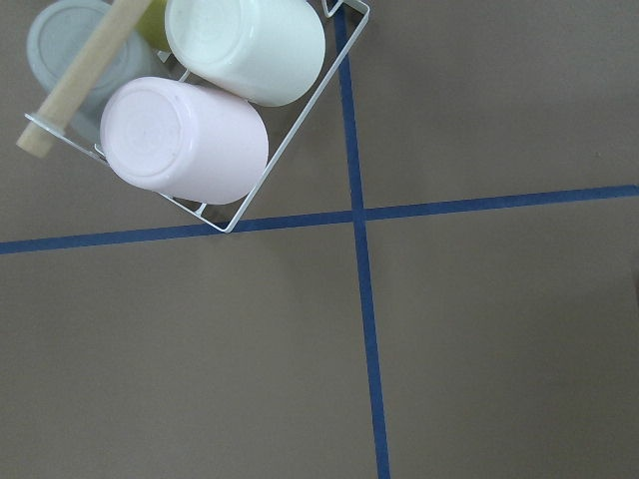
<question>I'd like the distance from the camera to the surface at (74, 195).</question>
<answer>39.6 centimetres</answer>
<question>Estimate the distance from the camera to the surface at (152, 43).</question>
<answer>28.4 centimetres</answer>
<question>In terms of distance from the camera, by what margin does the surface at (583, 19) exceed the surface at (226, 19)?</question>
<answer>16.0 centimetres</answer>
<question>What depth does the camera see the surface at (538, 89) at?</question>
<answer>39.5 centimetres</answer>
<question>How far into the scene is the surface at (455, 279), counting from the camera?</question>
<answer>38.4 centimetres</answer>
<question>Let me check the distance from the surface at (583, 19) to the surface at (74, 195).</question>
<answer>46.3 centimetres</answer>
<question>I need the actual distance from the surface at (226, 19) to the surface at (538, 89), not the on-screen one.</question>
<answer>28.2 centimetres</answer>
